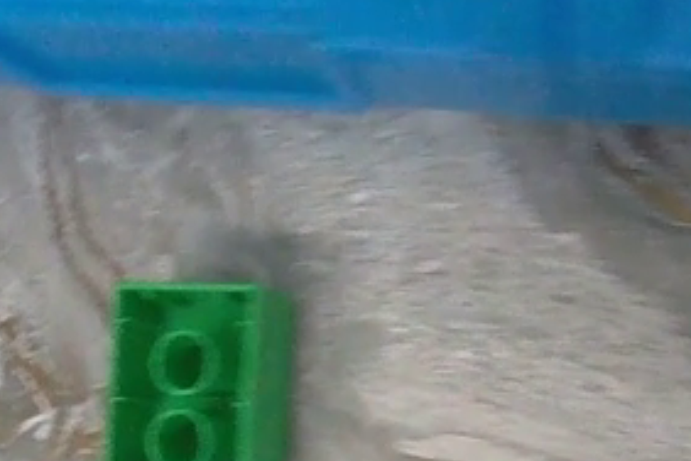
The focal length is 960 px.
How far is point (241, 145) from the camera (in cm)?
21.7
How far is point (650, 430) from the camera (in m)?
0.20
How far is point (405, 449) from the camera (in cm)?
20.6
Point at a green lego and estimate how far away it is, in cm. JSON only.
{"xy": [204, 351], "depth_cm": 20.0}
